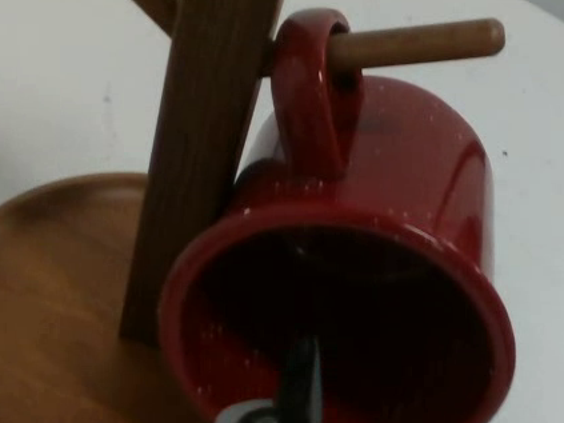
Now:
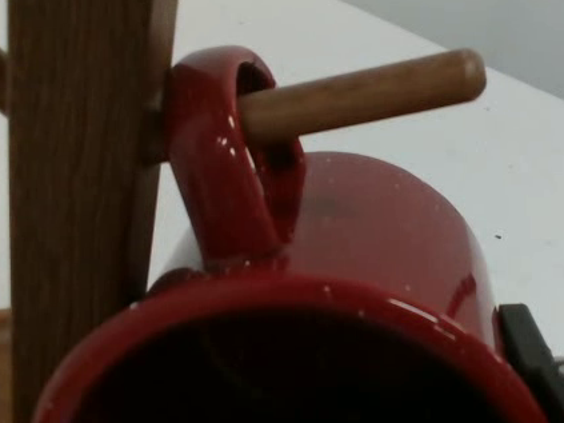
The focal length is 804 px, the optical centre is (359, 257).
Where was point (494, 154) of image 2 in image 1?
[507, 80]
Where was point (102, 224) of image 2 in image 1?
[226, 118]
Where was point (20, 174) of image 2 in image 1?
[175, 77]
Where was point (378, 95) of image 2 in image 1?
[429, 46]
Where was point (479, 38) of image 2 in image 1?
out of view
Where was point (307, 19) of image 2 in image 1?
out of view
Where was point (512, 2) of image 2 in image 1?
out of view
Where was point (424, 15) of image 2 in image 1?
out of view
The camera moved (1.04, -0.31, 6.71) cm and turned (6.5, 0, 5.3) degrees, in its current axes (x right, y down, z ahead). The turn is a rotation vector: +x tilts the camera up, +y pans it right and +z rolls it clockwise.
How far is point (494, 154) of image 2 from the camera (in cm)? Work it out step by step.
Same point in image 1: (507, 80)
Lens distortion: small
With the camera's turn undone = (507, 80) rotated by (-6.5, 0, -5.3) degrees = (492, 161)
Disparity in y = 161 − 154 = 7 px, too small to triangulate
Depth ≈ 48.3 cm
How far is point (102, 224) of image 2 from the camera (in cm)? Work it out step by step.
Same point in image 1: (226, 118)
Lens distortion: small
With the camera's turn undone = (226, 118) rotated by (-6.5, 0, -5.3) degrees = (220, 223)
Disparity in x = 220 − 102 = 118 px
Pixels from centre = 220 − 359 = -139 px
Depth = (focal length × move right − pixels from centre × move ahead) ÷ disparity = (804 × 1.04 − (-139) × 6.71) ÷ 118 = (836.16 − (-932.69)) ÷ 118 = 1768.85 ÷ 118 = 15.0 cm
